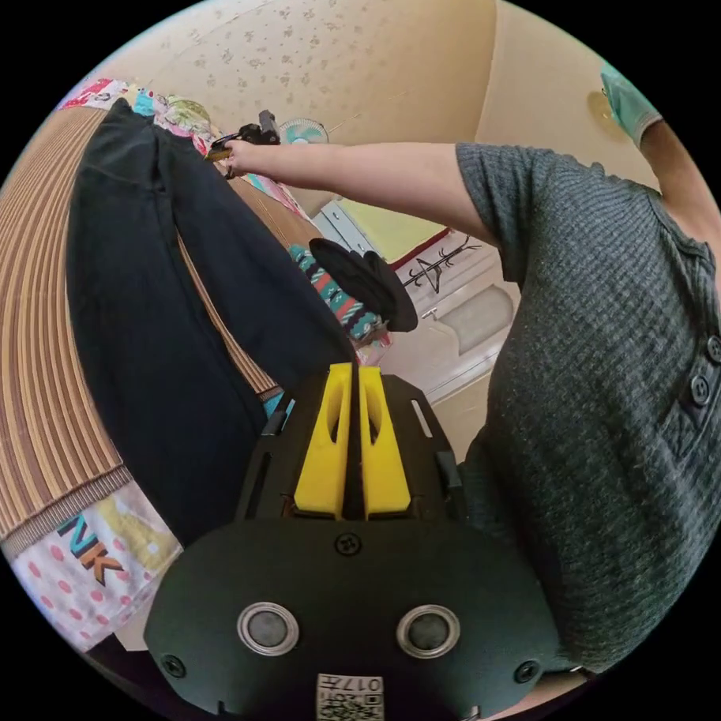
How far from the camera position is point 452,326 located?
9.133 feet

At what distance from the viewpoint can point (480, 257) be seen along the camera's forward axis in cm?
251.8

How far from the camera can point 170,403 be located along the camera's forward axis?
147 millimetres

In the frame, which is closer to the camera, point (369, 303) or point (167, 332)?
point (167, 332)

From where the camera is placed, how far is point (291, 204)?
3.789 ft

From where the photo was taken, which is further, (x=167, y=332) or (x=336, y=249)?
(x=336, y=249)

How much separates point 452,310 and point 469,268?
0.604m

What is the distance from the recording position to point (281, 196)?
1.087 meters

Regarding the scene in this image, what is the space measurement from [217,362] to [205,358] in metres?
0.014

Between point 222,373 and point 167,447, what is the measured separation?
0.099 m

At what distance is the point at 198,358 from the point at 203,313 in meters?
0.065

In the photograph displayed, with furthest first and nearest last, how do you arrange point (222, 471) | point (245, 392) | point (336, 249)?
point (336, 249) > point (245, 392) > point (222, 471)

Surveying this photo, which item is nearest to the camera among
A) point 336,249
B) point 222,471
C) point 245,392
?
point 222,471

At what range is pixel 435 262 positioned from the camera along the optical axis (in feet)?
8.341

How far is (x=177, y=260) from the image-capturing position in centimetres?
20.9

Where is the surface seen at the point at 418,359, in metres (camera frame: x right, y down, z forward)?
(0.792, -0.014, 2.965)

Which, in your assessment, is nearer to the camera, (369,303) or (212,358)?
(212,358)

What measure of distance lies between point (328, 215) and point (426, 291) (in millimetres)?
1487

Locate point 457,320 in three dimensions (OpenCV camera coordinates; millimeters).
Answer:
(1274, -536, 2752)

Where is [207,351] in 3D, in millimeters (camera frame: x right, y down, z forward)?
(-163, -12, 205)

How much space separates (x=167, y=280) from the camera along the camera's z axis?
18.9 cm

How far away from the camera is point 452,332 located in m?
2.802

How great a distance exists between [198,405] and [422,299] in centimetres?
282.9
